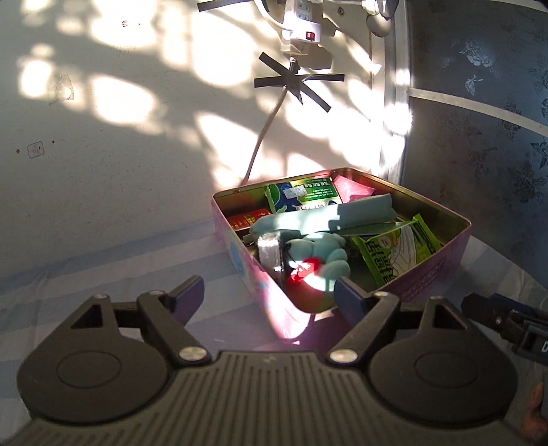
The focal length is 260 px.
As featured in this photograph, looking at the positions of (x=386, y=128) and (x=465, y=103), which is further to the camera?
(x=386, y=128)

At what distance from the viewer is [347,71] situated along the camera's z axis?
20.42 inches

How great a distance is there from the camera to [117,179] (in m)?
0.39

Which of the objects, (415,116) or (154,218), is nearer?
(154,218)

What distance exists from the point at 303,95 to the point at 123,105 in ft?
1.17

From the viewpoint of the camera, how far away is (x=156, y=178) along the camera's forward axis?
1.389 ft

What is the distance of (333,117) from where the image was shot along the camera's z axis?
1.825ft

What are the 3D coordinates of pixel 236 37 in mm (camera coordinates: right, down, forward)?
(-58, -336, 377)

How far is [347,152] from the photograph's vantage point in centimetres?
62.0

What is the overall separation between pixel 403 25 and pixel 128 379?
762 millimetres

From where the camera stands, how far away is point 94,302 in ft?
0.26

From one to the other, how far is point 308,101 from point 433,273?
424mm

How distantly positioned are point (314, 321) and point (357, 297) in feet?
0.27

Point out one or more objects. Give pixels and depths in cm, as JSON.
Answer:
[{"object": "teal pouch", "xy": [329, 218], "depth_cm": 32.6}, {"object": "patterned tissue pack", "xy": [271, 249], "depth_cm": 24.8}, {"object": "teal plush toy", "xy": [322, 252], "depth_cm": 26.9}, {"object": "pink biscuit tin", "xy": [442, 262], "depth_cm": 25.7}, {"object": "green snack packet", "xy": [397, 249], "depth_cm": 28.7}, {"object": "green box", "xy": [303, 196], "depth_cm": 44.9}]

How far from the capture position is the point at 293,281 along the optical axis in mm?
246

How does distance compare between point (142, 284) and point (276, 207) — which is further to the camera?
point (276, 207)

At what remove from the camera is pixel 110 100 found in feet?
1.07

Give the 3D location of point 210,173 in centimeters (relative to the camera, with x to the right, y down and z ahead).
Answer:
(-10.9, -9.2, 47.2)
